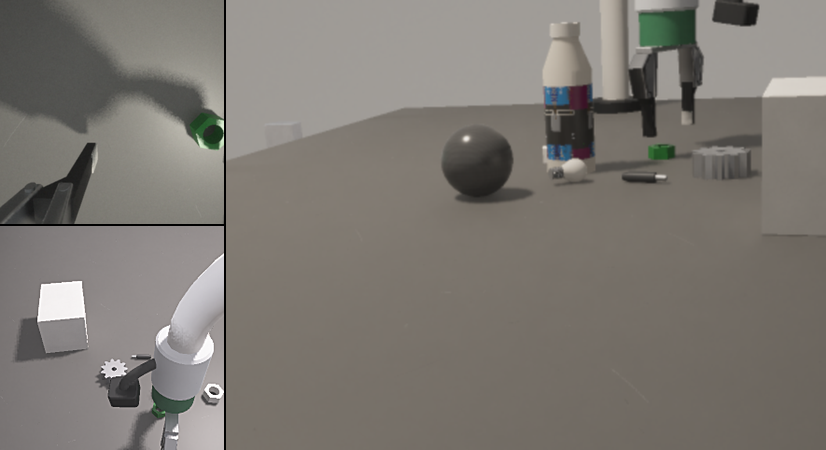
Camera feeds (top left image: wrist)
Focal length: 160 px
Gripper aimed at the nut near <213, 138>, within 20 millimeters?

no

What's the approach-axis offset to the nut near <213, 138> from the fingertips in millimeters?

18 millimeters

